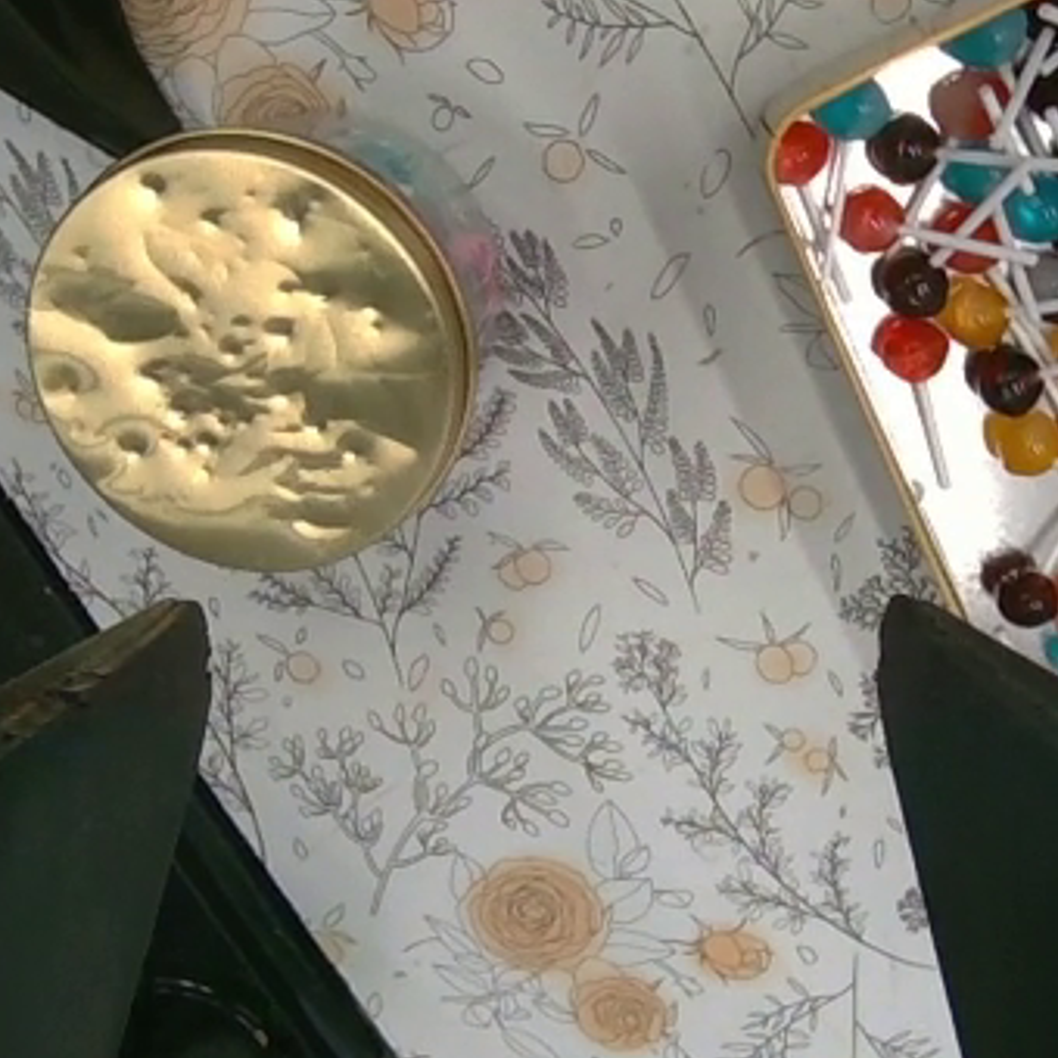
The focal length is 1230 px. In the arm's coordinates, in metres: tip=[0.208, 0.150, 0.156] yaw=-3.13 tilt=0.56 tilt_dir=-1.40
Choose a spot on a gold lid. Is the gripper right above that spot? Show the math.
Gold lid: at (247, 315)
Going straight down, the gripper lands at: (613, 360)
Gap right in the image ≈ -0.063 m
Gap up in the image ≈ 0.022 m
Image right, in the arm's axes = (cos(yaw), sin(yaw)) = (cos(-3.13), sin(-3.13)) = (-1.000, -0.012)
Image up, in the arm's axes = (-sin(yaw), cos(yaw)) = (0.012, -1.000)
Move = gap right × image right + gap up × image up = -0.063 × (-1.000, -0.012) + 0.022 × (0.012, -1.000) = (0.063, -0.021) m
Target = tip + move = (0.208, 0.150) + (0.063, -0.021) = (0.271, 0.129) m
Distance to move = √(0.063² + (-0.021)²) = 0.066 m
Lined up (within 0.02 m)? 0.066 ≥ 0.02, so no
